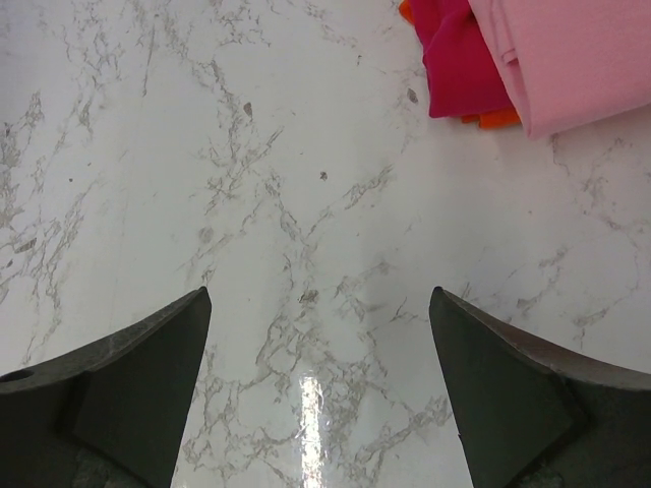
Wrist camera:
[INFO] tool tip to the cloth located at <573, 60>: 143 millimetres
